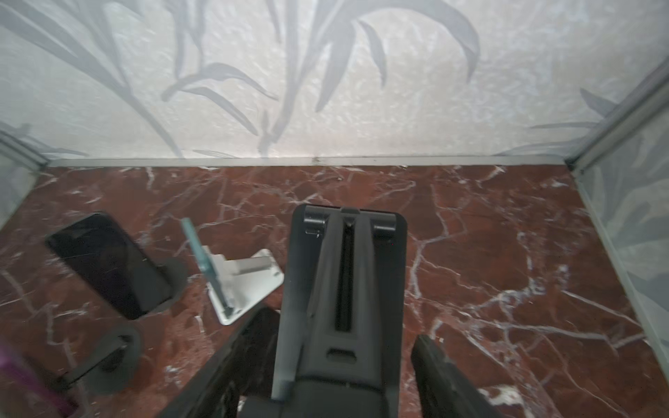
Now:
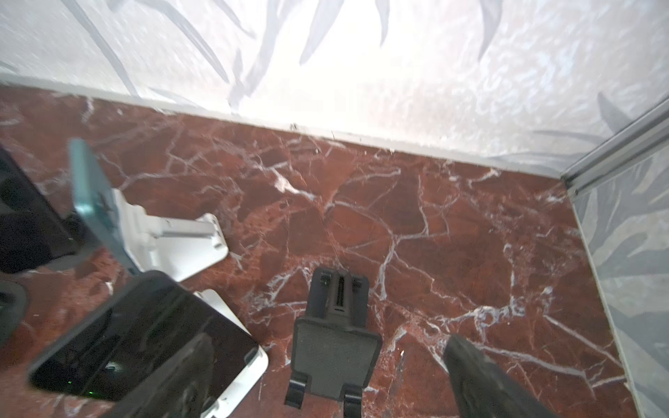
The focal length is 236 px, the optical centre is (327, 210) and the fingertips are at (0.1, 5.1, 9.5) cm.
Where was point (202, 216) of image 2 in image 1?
[259, 251]
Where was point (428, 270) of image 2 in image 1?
[453, 267]
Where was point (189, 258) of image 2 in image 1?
[256, 288]
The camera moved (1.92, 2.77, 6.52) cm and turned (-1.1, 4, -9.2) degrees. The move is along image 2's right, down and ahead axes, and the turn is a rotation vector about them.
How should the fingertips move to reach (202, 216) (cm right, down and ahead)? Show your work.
Match in image 1: (259, 251)
Lens distortion: small
Without the rotation = (259, 251) rotated by (1.1, -4, 9.2) degrees = (236, 234)
Parallax in x = 236 - 202 = 34 px
Pixels from centre = 236 - 327 = -91 px
Depth = (focal length * move right - pixels from centre * move ahead) / parallax = (236 * 1.92 - (-91) * 6.52) / 34 = (453.12 - (-593.32)) / 34 = 1046.44 / 34 = 30.8 cm
Right of the camera = (x - centre x) * depth / focal length = (202 - 327) * 30.8 / 236 = -16.3 cm
Down from the camera = (y - centre y) * depth / focal length = (216 - 210) * 30.8 / 236 = 0.8 cm
Offset = (right, down, depth) - fingertips = (-16.3, 0.8, 30.8) - (0.1, 5.1, 9.5) = (-16.4, -4.3, 21.3) cm
Between the fingers? no
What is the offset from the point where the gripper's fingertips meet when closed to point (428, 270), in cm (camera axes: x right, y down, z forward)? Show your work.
Match in image 1: (453, 267)
Lens distortion: small
Without the rotation = (453, 267) rotated by (1.1, -4, 9.2) degrees = (422, 278)
Parallax in y = 278 - 270 = 8 px, too small to triangulate
Depth by eye: about 30.7 cm
Right of the camera: about 13.3 cm
Down from the camera: about 7.3 cm
Offset = (right, down, depth) - fingertips = (13.3, 7.3, 30.7) - (0.1, 5.1, 9.5) = (13.2, 2.2, 21.2) cm
Between the fingers? no
